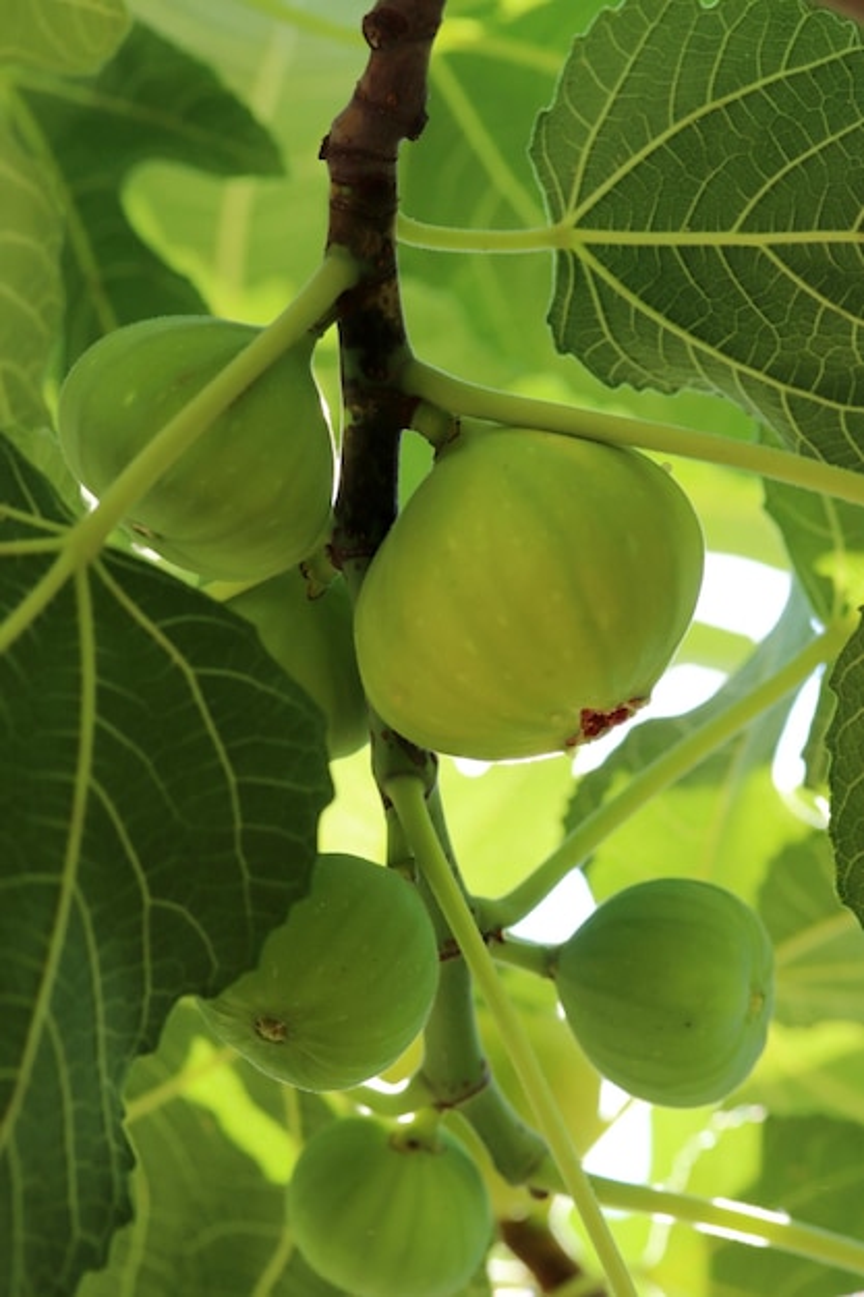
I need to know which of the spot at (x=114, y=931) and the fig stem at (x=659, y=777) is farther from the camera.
the fig stem at (x=659, y=777)
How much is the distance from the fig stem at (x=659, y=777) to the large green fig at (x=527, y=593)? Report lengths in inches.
3.9 inches
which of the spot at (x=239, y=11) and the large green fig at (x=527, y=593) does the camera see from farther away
the spot at (x=239, y=11)
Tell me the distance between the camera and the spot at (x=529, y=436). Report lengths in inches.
13.1 inches
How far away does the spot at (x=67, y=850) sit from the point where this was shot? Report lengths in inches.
13.2 inches
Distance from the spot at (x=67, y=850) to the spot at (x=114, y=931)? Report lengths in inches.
0.5 inches
